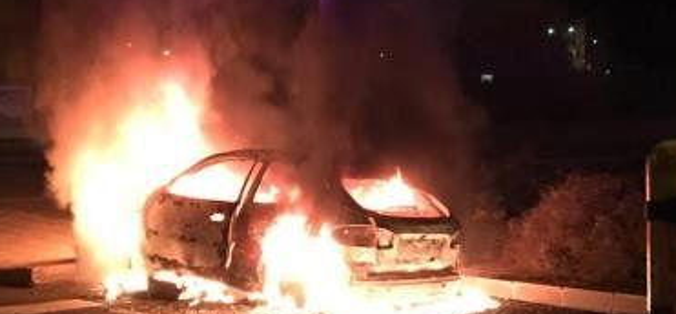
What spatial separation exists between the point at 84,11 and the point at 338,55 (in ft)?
11.3

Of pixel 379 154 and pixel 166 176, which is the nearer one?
pixel 379 154

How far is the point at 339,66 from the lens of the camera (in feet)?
38.7

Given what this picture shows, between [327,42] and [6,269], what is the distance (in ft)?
12.0

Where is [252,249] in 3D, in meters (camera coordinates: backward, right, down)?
(-9.85, -0.67, 0.72)

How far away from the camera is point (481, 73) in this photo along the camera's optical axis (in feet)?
110

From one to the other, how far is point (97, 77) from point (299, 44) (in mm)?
2599

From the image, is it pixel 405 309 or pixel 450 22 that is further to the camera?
pixel 450 22

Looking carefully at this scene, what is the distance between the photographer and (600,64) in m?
46.1

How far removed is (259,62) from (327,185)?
2.61 m

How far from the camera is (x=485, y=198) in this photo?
14.6 metres

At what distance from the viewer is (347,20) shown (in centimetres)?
1258

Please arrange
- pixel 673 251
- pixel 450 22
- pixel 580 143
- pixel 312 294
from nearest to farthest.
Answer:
pixel 673 251 < pixel 312 294 < pixel 450 22 < pixel 580 143

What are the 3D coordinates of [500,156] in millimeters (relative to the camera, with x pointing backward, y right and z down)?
(-23422, 3063, -20)

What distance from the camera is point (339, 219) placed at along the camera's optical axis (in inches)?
378

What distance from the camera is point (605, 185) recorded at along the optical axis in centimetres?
1245

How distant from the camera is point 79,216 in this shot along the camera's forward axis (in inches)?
502

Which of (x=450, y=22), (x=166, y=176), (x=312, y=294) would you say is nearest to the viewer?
(x=312, y=294)

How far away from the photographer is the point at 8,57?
50727mm

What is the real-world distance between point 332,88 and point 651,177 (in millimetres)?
8447

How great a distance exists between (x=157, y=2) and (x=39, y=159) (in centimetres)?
1420

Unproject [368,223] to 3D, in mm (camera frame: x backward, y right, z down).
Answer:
(-9500, 237, 507)

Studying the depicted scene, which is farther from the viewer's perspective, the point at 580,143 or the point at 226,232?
the point at 580,143
